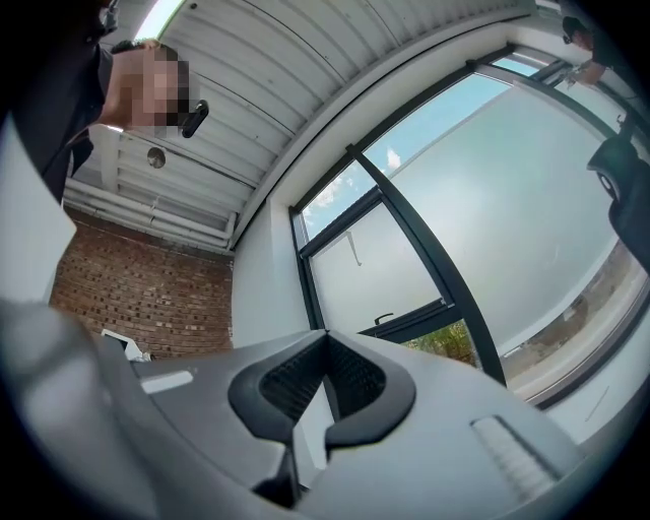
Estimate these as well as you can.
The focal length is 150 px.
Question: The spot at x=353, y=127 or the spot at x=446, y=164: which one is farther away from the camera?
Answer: The spot at x=353, y=127.

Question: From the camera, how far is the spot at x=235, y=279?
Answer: 66.4 inches.

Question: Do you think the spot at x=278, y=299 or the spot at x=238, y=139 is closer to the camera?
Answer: The spot at x=278, y=299.

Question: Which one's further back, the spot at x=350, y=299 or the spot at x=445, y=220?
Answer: The spot at x=350, y=299.

